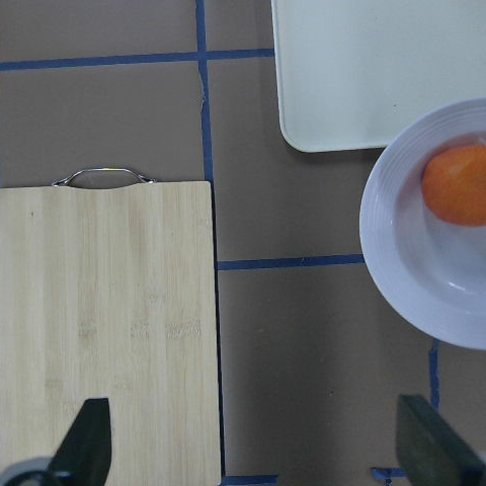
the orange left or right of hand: right
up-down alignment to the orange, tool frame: up: 0.084m
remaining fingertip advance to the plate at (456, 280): 0.332m
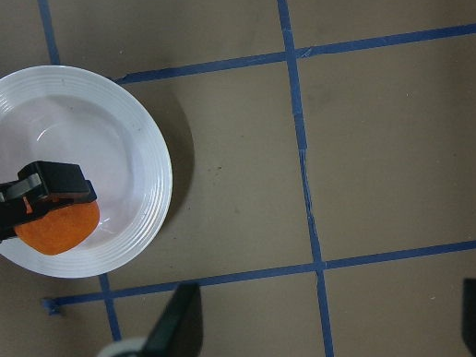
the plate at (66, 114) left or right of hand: left
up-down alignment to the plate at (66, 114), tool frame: up: 0.047m
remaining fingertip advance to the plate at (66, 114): 0.295m
